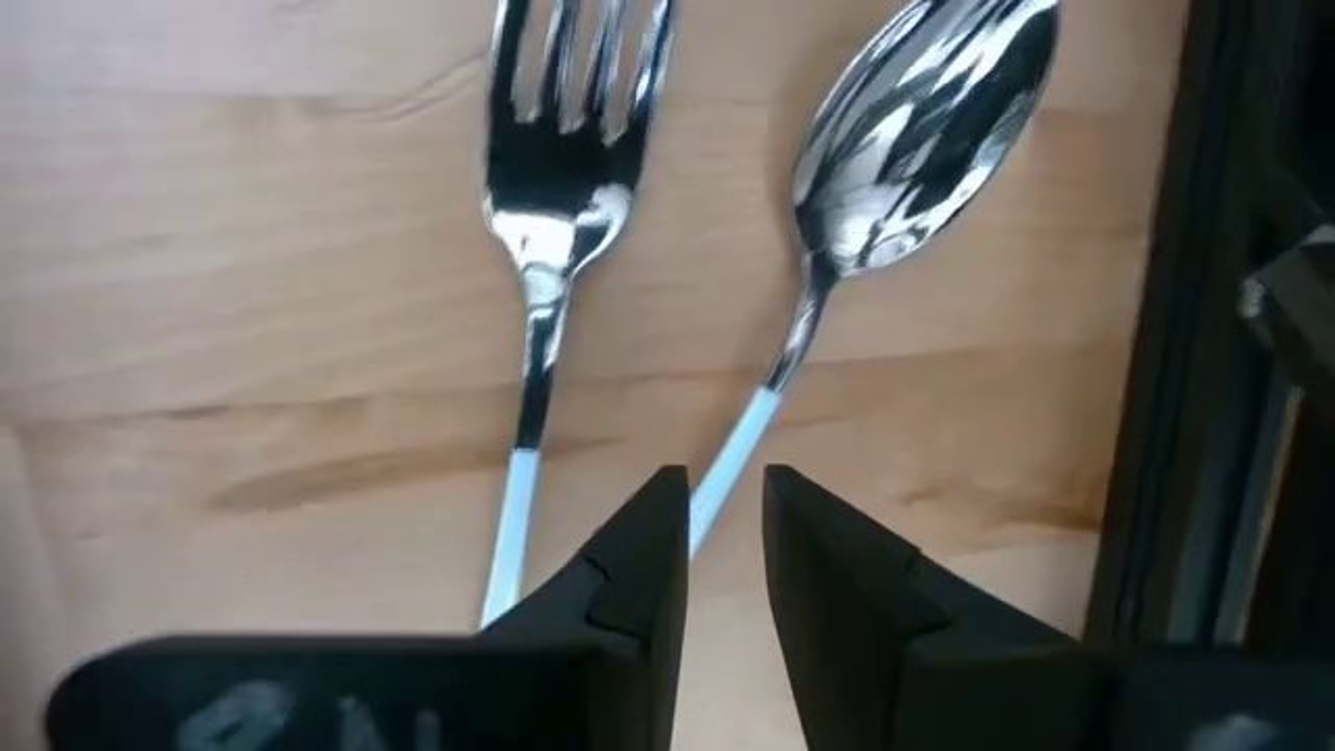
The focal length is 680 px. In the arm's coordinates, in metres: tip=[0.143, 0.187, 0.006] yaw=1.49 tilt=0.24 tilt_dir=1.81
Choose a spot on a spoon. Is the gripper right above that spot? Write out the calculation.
Spoon: at (929, 105)
Where the gripper would land: (701, 450)
Offset right in the picture ~ 0.033 m
Offset up in the picture ~ 0.060 m
Picture right, in the arm's axes = (cos(yaw), sin(yaw)) = (cos(1.49), sin(1.49)) = (0.081, 0.997)
Picture up, in the arm's axes = (-sin(yaw), cos(yaw)) = (-0.997, 0.081)
Move = offset right * picture right + offset up * picture up = 0.033 * (0.081, 0.997) + 0.060 * (-0.997, 0.081) = (-0.057, 0.038) m
New position = tip + move = (0.143, 0.187) + (-0.057, 0.038) = (0.086, 0.225) m
Length of the move = sqrt((-0.057)**2 + 0.038**2) = 0.069 m
Lined up (within 0.02 m)? 0.069 >= 0.02, so no
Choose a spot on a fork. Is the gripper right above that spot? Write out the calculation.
Fork: at (564, 159)
Where the gripper would land: (701, 450)
Offset right in the picture ~ -0.023 m
Offset up in the picture ~ 0.051 m
Picture right, in the arm's axes = (cos(yaw), sin(yaw)) = (cos(1.49), sin(1.49)) = (0.081, 0.997)
Picture up, in the arm's axes = (-sin(yaw), cos(yaw)) = (-0.997, 0.081)
Move = offset right * picture right + offset up * picture up = -0.023 * (0.081, 0.997) + 0.051 * (-0.997, 0.081) = (-0.053, -0.019) m
New position = tip + move = (0.143, 0.187) + (-0.053, -0.019) = (0.090, 0.168) m
Length of the move = sqrt((-0.053)**2 + (-0.019)**2) = 0.056 m
Lined up (within 0.02 m)? 0.056 >= 0.02, so no
